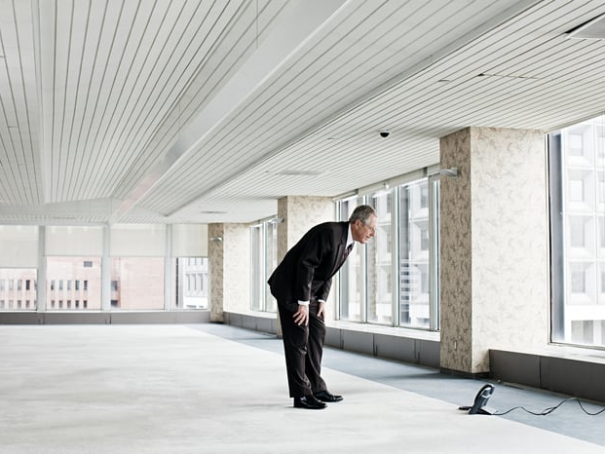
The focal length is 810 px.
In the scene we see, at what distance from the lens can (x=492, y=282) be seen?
8.62m

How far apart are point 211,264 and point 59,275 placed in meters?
4.06

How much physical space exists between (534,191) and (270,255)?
40.4 feet

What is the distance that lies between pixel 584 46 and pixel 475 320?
367cm

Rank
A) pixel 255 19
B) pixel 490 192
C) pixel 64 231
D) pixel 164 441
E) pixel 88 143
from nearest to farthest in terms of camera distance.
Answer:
1. pixel 164 441
2. pixel 255 19
3. pixel 490 192
4. pixel 88 143
5. pixel 64 231

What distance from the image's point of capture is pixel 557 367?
724 centimetres

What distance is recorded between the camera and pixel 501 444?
461 centimetres

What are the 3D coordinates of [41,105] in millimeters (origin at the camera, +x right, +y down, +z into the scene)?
(-2553, -1186, 7943)

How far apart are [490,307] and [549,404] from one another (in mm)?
2192

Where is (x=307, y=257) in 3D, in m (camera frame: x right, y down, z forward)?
(0.03, 0.22, 5.70)

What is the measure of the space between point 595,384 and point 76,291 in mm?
17374

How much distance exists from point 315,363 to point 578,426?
187 centimetres

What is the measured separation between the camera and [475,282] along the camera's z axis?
8.57 meters

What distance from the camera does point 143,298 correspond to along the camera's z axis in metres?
22.4

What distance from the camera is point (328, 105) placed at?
777cm

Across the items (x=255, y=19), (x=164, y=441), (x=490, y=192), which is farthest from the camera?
(x=490, y=192)

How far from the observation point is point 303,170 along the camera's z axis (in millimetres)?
11914

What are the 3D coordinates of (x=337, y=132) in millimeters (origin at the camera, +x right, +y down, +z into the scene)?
(383, -1038, 8893)

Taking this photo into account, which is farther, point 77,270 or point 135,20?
point 77,270

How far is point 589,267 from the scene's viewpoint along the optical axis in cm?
844

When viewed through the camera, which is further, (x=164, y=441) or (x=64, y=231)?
(x=64, y=231)

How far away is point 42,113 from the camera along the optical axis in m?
8.42

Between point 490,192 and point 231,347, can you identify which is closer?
point 490,192
